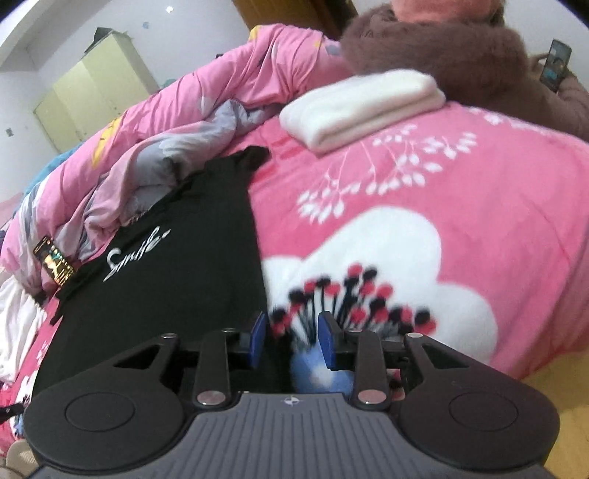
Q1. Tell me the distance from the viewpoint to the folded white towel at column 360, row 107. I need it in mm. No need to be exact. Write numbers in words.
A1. Three hundred sixteen millimetres

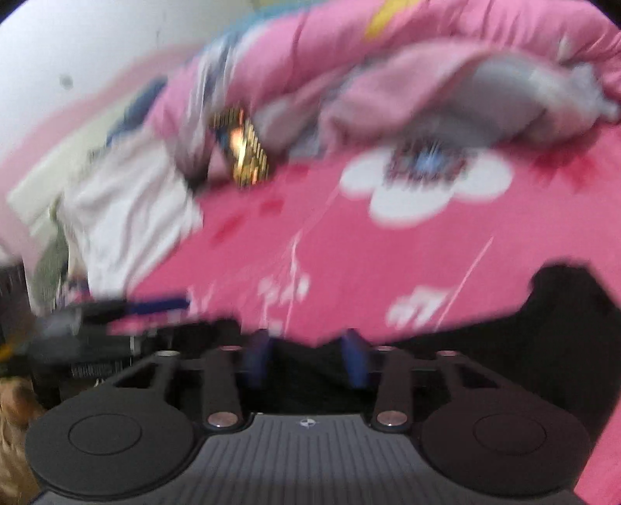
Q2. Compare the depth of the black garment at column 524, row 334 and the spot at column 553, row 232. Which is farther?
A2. The spot at column 553, row 232

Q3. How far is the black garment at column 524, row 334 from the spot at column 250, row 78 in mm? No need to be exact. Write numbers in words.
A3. Four hundred ninety-nine millimetres

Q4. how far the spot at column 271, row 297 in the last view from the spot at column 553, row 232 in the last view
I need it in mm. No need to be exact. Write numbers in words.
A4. Two hundred eighty-five millimetres

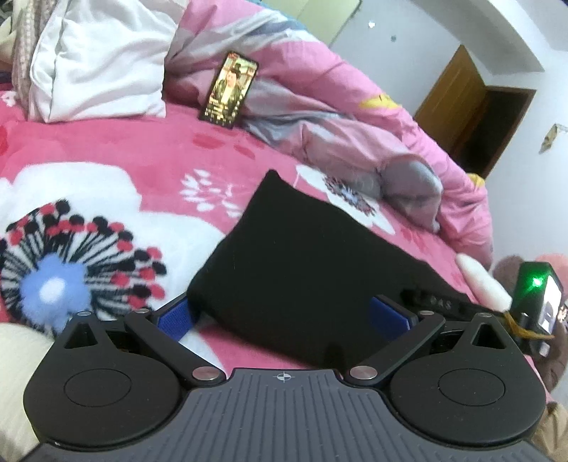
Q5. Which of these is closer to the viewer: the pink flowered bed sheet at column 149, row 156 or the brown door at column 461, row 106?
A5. The pink flowered bed sheet

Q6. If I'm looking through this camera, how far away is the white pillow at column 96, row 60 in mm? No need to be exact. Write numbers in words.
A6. Two hundred eleven millimetres

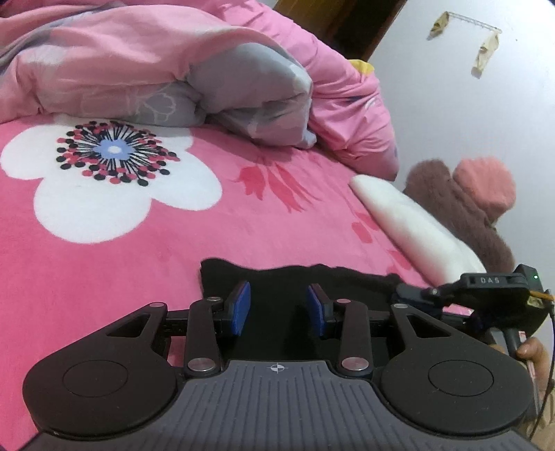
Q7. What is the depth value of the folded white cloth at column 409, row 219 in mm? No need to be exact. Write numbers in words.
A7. Three hundred eighty-three millimetres

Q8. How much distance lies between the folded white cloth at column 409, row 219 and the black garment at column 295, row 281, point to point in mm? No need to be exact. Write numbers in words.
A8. Two hundred ninety-eight millimetres

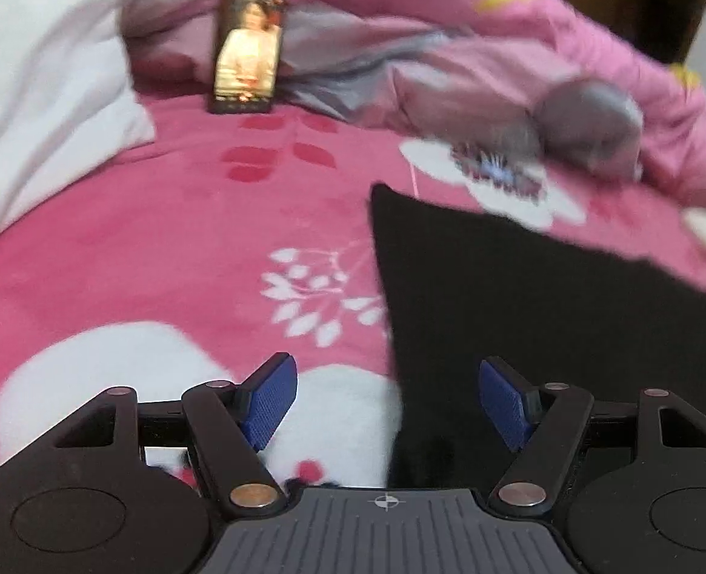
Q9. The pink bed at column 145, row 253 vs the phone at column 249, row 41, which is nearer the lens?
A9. The pink bed

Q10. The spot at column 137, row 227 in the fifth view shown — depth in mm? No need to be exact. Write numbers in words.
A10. Two hundred forty millimetres

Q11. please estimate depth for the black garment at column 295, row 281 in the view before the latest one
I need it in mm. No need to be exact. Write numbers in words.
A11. One hundred seventy millimetres

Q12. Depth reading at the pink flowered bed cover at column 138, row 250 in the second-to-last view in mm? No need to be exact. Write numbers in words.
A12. One hundred forty-seven millimetres

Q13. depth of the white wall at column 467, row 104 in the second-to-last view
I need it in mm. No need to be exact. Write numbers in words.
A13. Nine hundred ninety-three millimetres

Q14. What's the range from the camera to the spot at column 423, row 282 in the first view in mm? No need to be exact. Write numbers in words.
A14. One hundred fifty-two millimetres

